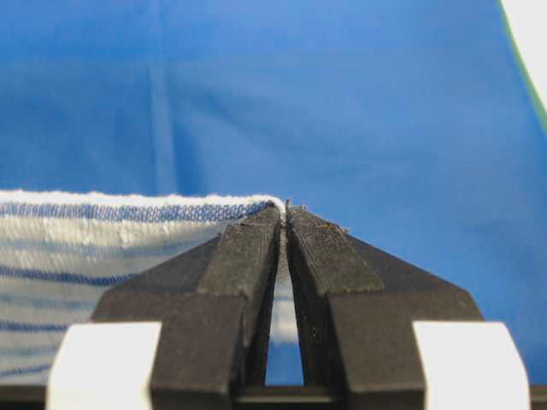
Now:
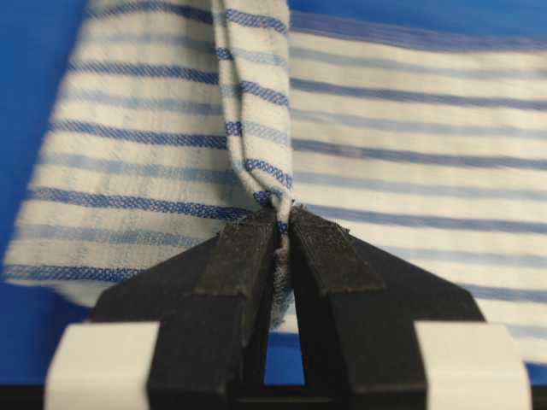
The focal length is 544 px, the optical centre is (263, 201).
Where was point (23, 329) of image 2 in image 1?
out of view
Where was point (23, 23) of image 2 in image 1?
out of view
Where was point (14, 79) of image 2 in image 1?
out of view
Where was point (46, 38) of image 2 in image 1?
out of view
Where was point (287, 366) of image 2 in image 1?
out of view
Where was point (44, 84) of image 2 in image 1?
out of view
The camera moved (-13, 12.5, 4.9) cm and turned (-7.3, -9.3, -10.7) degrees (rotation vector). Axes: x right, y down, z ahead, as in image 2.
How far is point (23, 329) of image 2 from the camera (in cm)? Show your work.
In image 1: out of view, so can't triangulate
Estimated depth ≈ 19.6 cm
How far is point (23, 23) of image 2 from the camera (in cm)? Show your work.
In image 1: out of view, so can't triangulate
Estimated depth ≈ 23.9 cm
